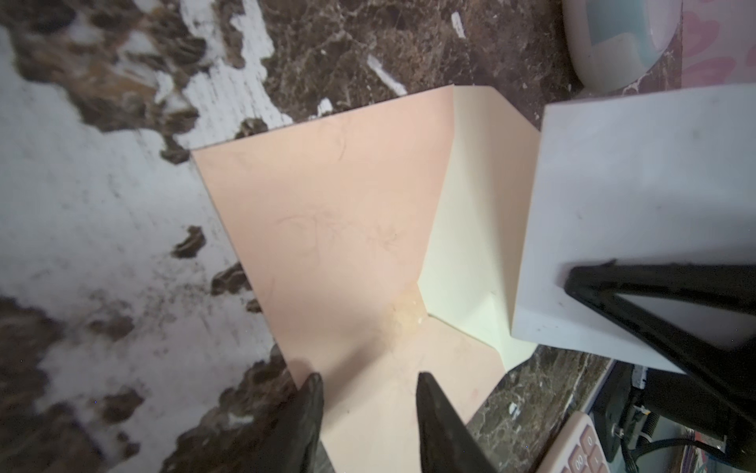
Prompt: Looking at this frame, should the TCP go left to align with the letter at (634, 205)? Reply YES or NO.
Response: NO

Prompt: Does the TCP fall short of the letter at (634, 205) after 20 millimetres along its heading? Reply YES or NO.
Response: YES

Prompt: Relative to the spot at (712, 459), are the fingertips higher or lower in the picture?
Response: higher

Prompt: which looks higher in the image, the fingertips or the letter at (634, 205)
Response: the letter at (634, 205)

